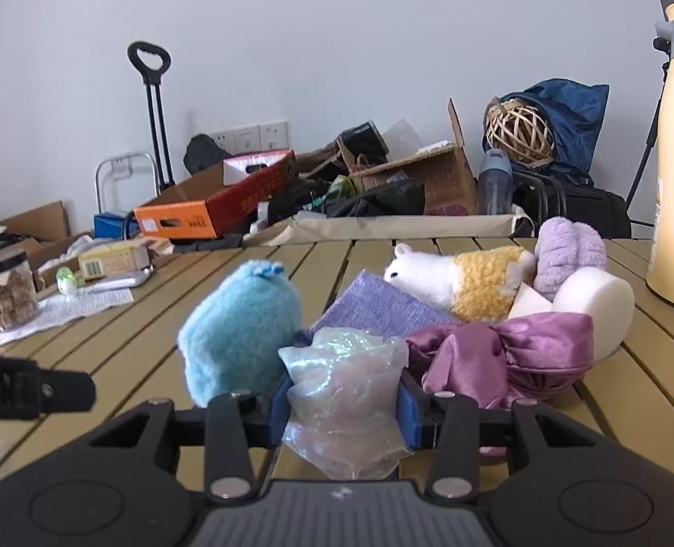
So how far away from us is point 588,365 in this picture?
I'd say 157 mm.
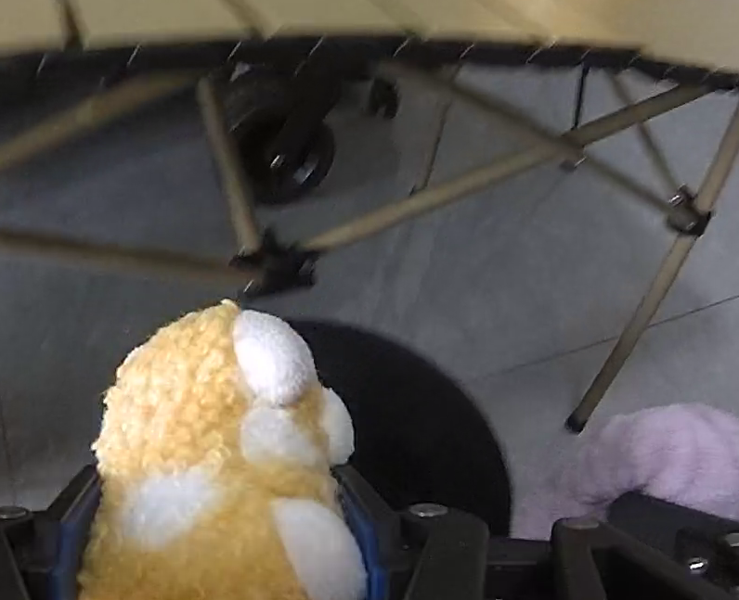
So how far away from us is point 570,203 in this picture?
I'd say 1149 mm.
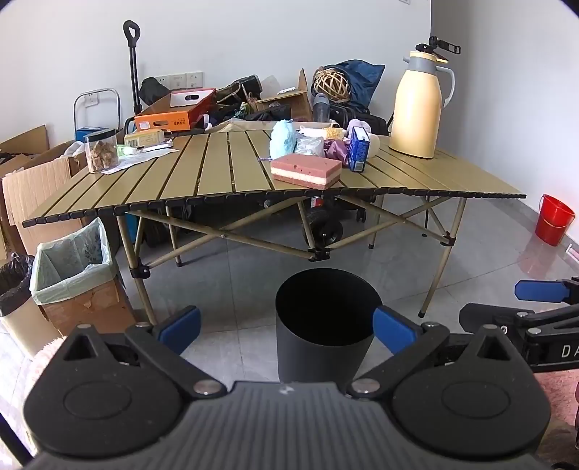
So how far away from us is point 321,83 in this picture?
I'd say 1210 mm.
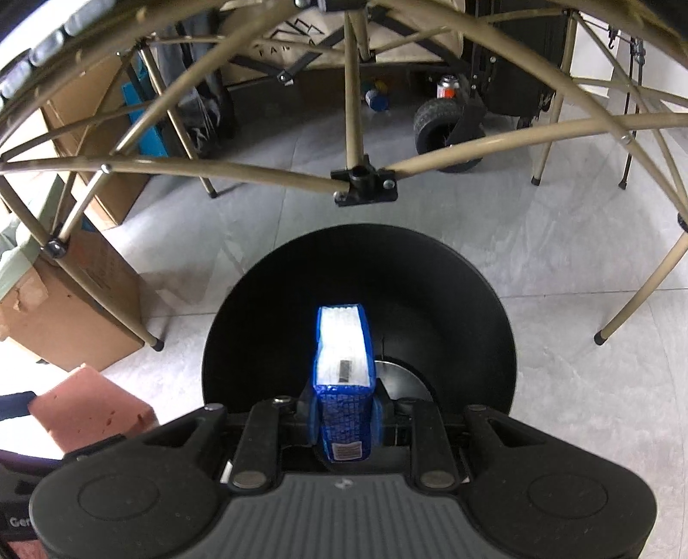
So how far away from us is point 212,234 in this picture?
I'd say 682 mm.
